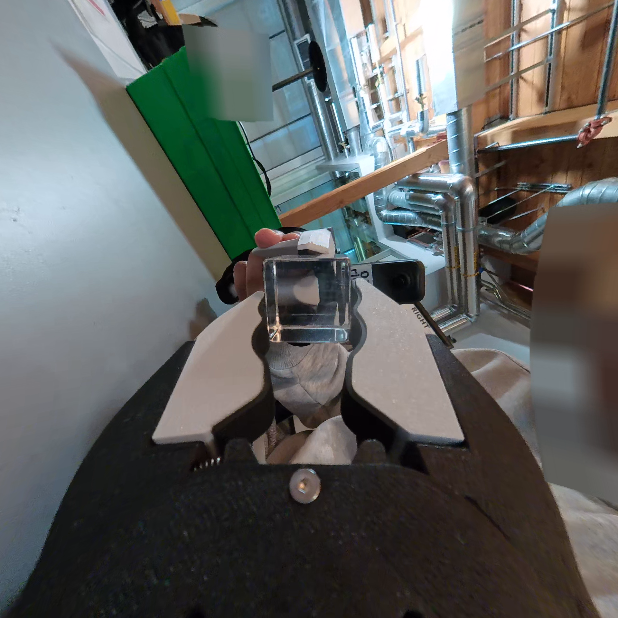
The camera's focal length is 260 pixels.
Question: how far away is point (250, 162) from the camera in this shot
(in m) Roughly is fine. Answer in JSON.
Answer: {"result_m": 0.36}

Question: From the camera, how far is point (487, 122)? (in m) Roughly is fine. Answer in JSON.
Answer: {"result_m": 2.77}

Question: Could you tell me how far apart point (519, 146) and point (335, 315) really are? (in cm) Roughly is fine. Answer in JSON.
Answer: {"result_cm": 288}

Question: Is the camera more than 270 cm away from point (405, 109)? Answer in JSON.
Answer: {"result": true}

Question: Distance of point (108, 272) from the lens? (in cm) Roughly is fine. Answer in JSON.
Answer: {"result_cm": 14}

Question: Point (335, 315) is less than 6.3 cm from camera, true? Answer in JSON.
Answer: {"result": false}

